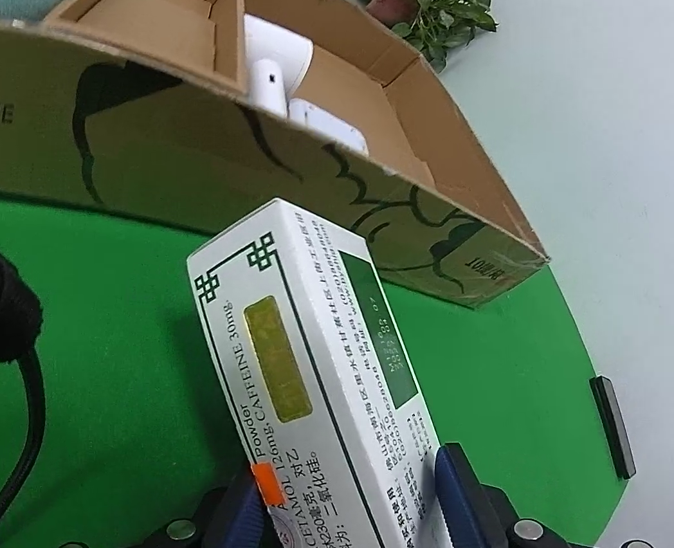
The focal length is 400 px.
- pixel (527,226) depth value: 30 centimetres
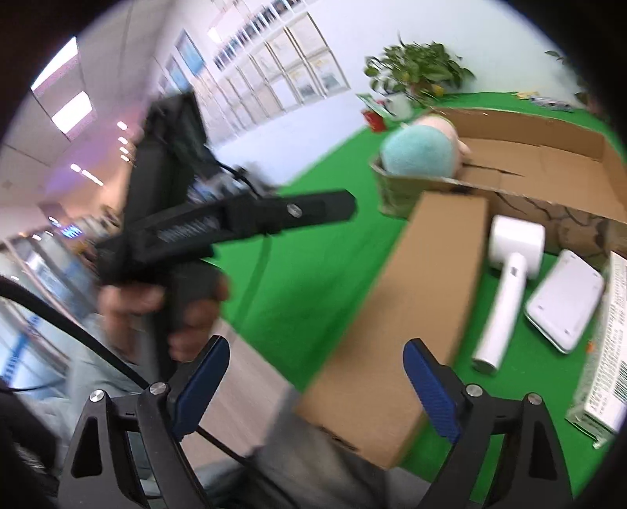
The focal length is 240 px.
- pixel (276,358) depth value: 26 centimetres
